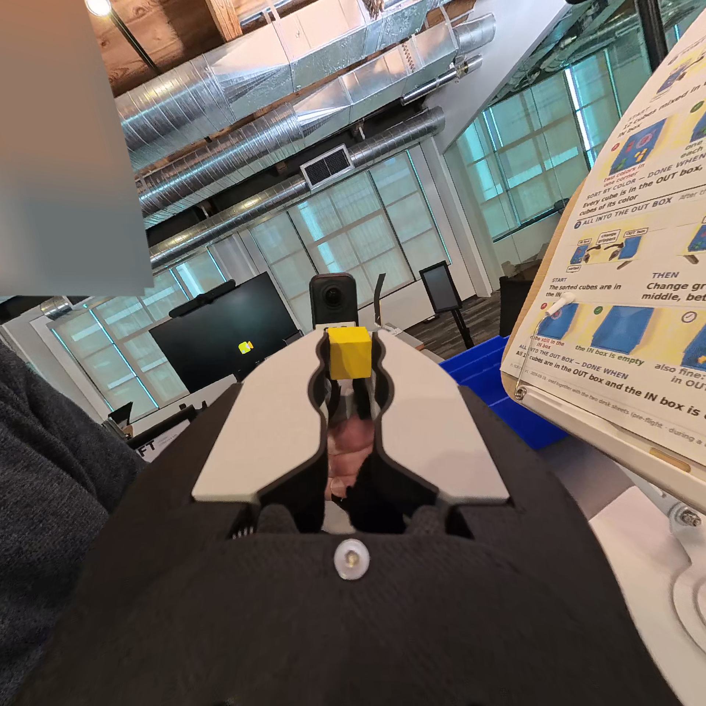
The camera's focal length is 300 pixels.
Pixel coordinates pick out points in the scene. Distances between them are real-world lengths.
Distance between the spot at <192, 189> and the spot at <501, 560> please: ~12.1 feet
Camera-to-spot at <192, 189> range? ~9.6 feet
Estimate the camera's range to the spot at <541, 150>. ~15.7 feet
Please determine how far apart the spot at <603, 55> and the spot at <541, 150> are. ~4.4 feet
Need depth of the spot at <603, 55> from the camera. ~14.3 feet
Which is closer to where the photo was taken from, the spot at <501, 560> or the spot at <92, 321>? the spot at <501, 560>
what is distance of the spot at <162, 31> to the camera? ~7.0 feet
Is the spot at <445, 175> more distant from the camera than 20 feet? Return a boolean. false
